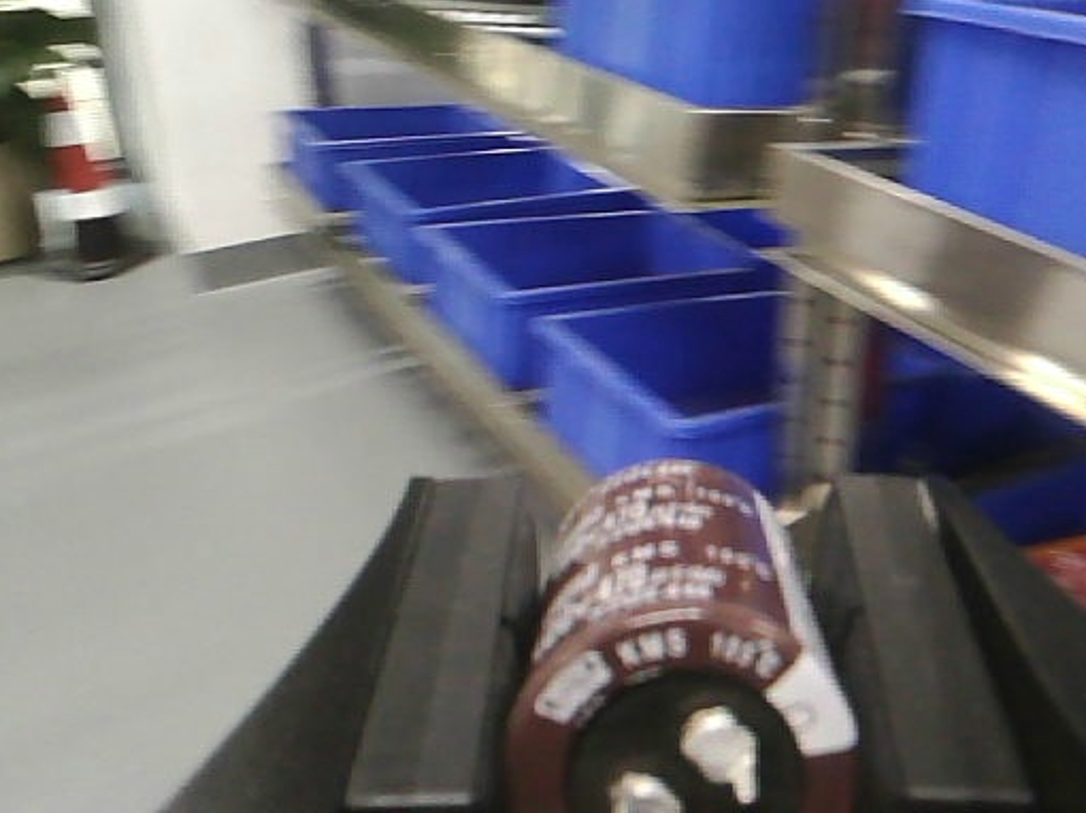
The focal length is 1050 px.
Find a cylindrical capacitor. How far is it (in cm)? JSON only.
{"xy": [682, 690], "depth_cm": 8.7}
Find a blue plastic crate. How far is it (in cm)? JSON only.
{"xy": [512, 275], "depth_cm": 163.8}
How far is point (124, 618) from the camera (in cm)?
118.2
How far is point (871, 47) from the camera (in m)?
1.03
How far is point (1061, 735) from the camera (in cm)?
7.3
